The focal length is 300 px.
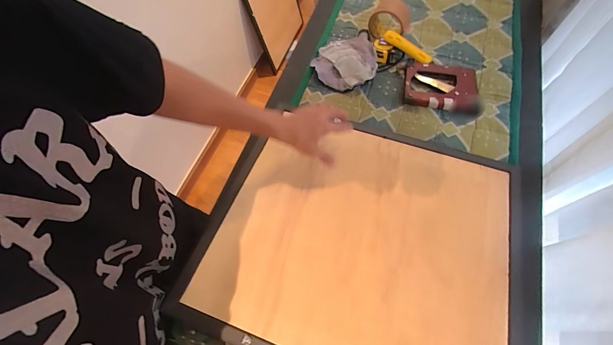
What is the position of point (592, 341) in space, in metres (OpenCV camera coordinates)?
(0.431, 0.254, 0.445)

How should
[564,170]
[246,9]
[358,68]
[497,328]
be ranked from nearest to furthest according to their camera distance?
[497,328] < [564,170] < [358,68] < [246,9]

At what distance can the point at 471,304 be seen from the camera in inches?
17.10

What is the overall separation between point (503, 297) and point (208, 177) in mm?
1307

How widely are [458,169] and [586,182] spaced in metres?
0.21

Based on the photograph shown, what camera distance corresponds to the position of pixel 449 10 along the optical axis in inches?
31.57

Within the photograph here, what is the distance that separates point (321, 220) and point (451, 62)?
1.724 feet

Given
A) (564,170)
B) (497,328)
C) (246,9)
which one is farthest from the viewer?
(246,9)

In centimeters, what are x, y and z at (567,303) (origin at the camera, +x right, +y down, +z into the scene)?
(40.4, 20.3, 45.7)

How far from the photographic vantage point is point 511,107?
65.5cm

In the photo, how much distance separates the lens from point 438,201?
0.53 metres

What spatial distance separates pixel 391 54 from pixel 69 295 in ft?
2.40

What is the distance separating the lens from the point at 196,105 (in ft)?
1.36

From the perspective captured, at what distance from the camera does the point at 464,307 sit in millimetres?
431

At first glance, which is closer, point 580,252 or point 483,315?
point 483,315

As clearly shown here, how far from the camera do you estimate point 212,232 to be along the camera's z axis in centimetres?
52.2

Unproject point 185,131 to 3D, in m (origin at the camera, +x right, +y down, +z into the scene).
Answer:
(-0.503, -0.171, 1.228)

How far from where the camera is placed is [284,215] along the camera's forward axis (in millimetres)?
536

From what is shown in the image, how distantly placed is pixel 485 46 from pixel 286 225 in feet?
2.20

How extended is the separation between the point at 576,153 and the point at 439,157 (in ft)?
0.73

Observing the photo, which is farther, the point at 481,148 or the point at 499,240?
the point at 481,148

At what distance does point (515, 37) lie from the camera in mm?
752
